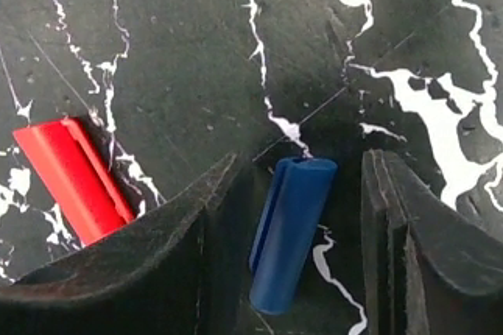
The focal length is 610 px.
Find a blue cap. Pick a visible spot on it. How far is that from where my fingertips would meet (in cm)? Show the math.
Where the fingertips would meet: pixel (305, 162), depth: about 14.9 cm
Blue cap: pixel (301, 181), depth: about 14.8 cm
Forward = object depth - fingertip depth = 14.8 - 14.9 = -0.1 cm
Right of the fingertips: about -0.1 cm
Down from the fingertips: about 0.5 cm
Total distance = sqrt(forward^2 + right^2 + down^2) = sqrt((-0.1)^2 + (-0.1)^2 + 0.5^2) = 0.5 cm
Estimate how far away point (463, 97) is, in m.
0.147
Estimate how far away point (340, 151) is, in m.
0.154
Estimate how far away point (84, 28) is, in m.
0.157
